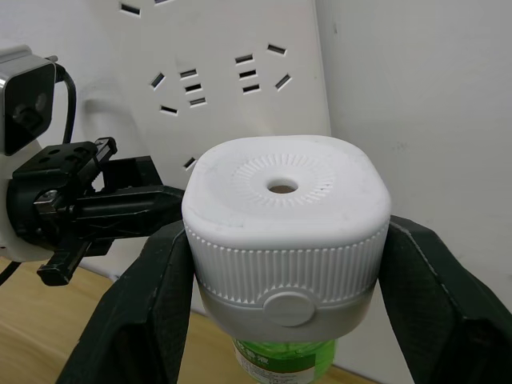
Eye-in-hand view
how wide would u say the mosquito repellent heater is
My estimate is 50 mm.
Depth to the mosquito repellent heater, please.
It's roughly 74 mm from the lens.
